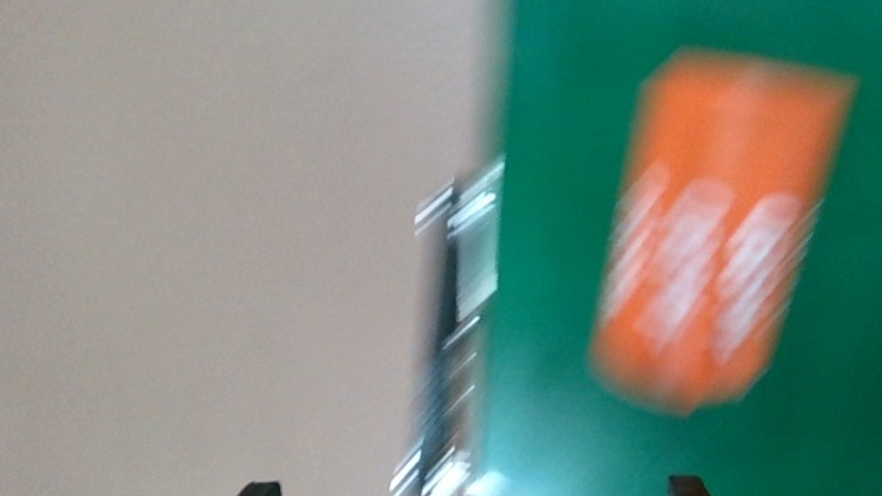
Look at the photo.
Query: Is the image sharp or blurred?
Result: Blurred by motion
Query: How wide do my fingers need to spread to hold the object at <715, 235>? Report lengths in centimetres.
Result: 5.4 centimeters
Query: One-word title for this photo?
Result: Blur
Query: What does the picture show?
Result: A motion-blurred view of an orange object with whitish markings on a green surface, beside a plain beige-grey area and a dark strip with shiny highlights.
